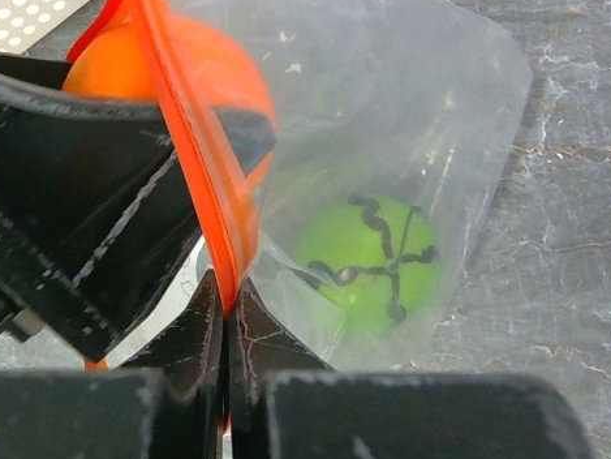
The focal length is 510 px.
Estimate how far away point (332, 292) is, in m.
0.34
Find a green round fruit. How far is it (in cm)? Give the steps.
Pixel: (368, 248)
Edges: (336, 204), (412, 312)
Size in the image = sqrt((412 - 336)^2 + (312 - 204)^2) = 132 px
Physical size ≈ 8.7 cm
Distance = focal length * physical size / size in the image = 510 * 8.7 / 132 = 33.6 cm
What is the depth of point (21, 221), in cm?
11.4
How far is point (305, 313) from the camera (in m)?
0.35
